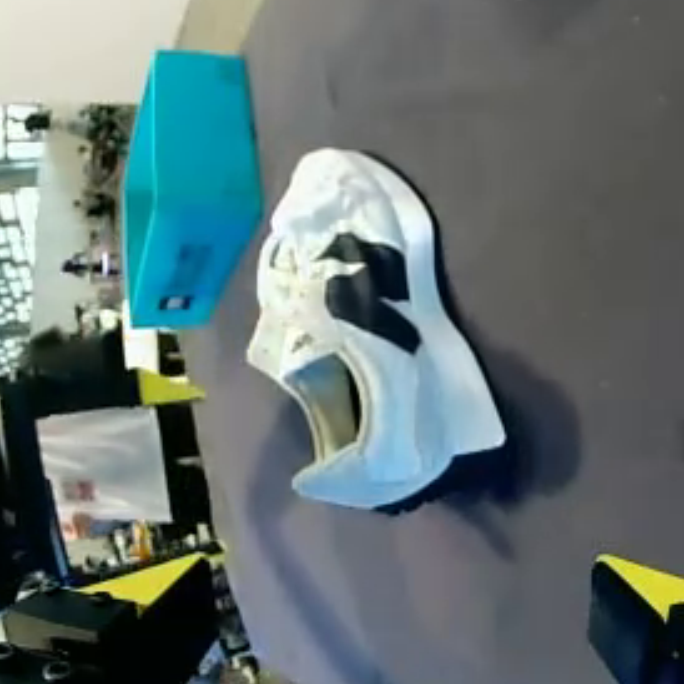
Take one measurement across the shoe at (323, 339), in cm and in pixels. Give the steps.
True size ≈ 13.4 cm
Edge pixels: (252, 364), (440, 298)
Size in the image = √((440 - 252)² + (364 - 298)²) = 199 px
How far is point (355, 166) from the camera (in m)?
0.357
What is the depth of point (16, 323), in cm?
623.3
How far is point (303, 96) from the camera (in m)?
0.507
